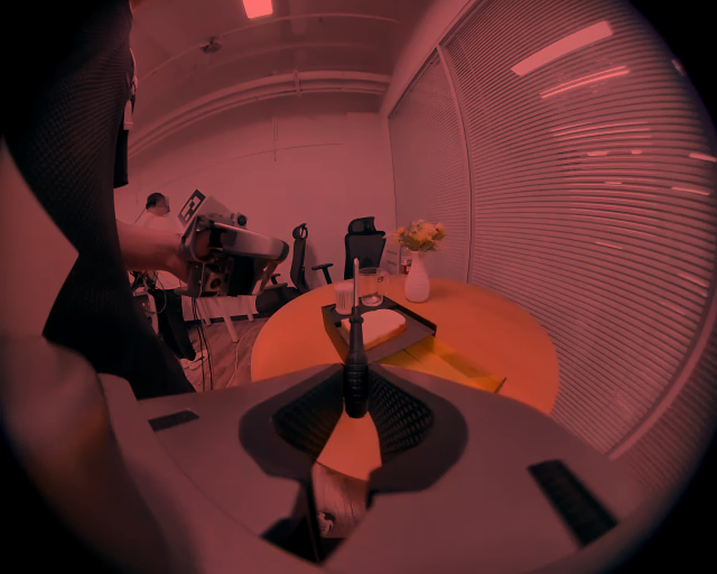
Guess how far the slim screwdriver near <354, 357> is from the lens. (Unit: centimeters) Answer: 11.4 centimeters.
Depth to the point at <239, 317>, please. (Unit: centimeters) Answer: 204.9 centimeters.
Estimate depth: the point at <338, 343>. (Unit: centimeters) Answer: 38.4 centimeters.
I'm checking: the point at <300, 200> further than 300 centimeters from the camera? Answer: No.
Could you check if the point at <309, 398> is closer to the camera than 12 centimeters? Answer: Yes.
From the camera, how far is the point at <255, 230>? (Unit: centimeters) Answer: 181.2 centimeters.
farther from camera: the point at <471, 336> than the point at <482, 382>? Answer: Yes.
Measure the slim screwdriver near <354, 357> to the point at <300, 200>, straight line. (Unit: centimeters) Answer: 210.6 centimeters.
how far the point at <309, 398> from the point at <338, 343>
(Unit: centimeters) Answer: 33.1 centimeters.
